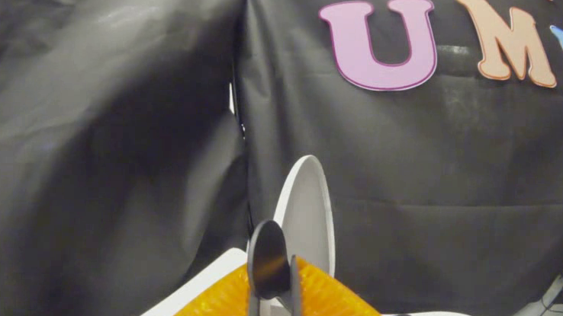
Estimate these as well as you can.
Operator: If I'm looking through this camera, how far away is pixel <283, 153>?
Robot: ~68.9 centimeters.
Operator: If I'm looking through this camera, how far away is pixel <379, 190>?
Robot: ~66.7 centimeters.
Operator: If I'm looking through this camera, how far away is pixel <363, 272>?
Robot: ~70.4 centimeters.
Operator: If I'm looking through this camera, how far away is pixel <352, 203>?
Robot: ~69.9 centimeters.
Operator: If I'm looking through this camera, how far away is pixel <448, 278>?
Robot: ~58.9 centimeters.
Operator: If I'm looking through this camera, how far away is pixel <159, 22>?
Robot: ~35.5 centimeters.
